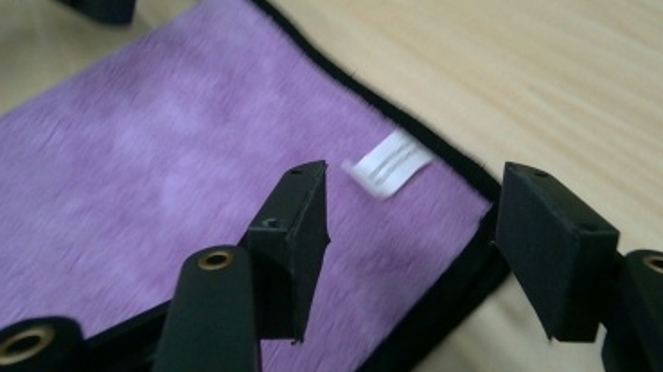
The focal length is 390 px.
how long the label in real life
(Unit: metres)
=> About 0.030 metres.
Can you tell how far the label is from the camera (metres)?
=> About 0.150 metres.
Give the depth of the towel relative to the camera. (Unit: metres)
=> About 0.160 metres.
